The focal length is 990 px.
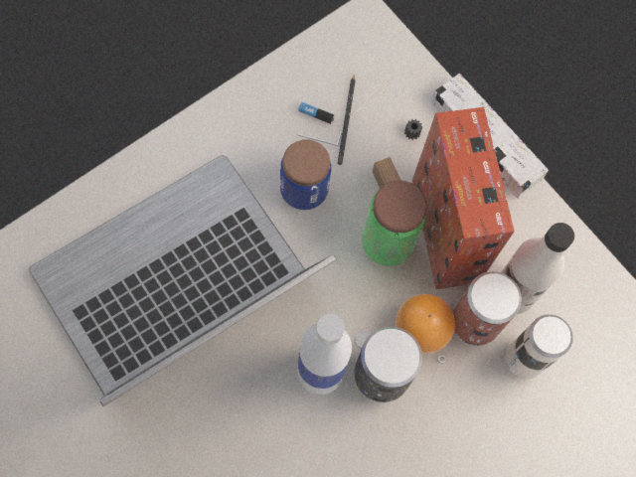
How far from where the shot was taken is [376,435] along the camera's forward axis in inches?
49.61

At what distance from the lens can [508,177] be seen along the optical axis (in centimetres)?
136.0

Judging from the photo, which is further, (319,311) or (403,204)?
(319,311)

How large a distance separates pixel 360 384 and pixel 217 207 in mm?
309

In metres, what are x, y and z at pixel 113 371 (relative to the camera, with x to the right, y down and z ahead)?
(-0.259, 0.168, 1.259)

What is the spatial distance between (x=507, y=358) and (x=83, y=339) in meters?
0.546

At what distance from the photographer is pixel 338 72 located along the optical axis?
1.431m

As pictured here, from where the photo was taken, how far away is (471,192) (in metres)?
1.154

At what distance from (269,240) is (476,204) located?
30.9 centimetres

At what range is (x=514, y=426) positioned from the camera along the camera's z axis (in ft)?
4.173

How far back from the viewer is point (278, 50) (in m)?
1.439

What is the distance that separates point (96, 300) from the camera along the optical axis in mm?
1289

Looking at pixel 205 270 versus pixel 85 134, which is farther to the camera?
pixel 85 134

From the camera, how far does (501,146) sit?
136.3 centimetres

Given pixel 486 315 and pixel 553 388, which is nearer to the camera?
pixel 486 315

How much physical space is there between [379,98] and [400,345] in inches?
15.83

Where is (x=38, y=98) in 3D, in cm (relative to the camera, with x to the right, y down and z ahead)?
(-68.3, -34.1, 241.9)
